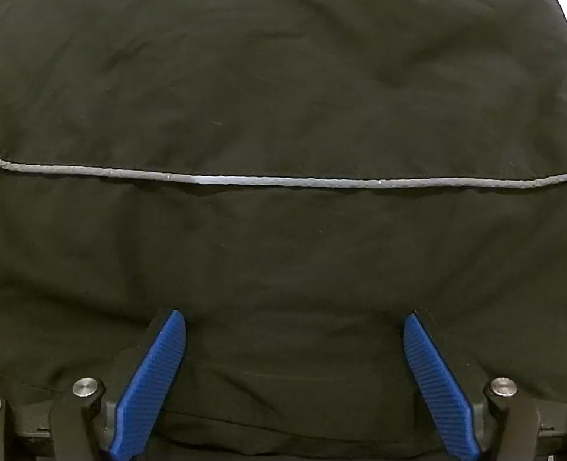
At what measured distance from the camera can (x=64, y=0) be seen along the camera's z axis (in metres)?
0.15

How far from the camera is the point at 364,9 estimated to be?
0.14 metres

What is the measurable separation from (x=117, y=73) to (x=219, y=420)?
15.2 centimetres

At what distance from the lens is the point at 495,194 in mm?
135

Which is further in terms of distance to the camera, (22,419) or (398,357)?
(398,357)

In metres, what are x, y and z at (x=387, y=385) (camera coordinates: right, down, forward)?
(0.038, 0.057, 0.122)

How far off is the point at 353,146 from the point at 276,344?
82 mm

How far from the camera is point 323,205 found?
0.14 meters

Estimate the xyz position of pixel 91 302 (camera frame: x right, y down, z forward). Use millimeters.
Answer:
(-76, 28, 127)

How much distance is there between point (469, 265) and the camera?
0.430 ft

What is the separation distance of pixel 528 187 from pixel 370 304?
0.09 metres

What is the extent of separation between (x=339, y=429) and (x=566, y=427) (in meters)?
0.08

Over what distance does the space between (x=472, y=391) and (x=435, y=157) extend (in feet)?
0.32

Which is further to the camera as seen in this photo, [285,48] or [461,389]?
[285,48]

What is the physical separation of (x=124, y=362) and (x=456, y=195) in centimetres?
13.4

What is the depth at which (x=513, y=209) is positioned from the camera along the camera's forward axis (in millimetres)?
133

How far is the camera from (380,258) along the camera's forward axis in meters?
0.13

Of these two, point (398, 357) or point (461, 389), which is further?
point (398, 357)

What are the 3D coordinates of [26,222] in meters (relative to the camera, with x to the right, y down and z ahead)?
(-0.111, -0.003, 0.128)

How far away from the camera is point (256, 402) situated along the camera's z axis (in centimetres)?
12.1

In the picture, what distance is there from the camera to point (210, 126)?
141mm
